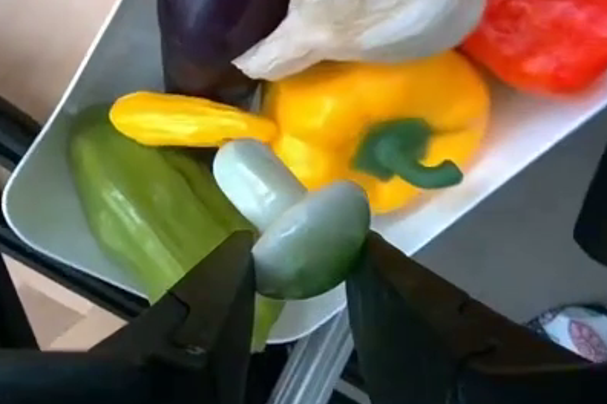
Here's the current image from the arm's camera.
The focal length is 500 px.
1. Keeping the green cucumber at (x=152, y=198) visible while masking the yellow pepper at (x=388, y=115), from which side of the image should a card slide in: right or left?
right
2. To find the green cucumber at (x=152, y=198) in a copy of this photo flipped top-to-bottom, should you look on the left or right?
left
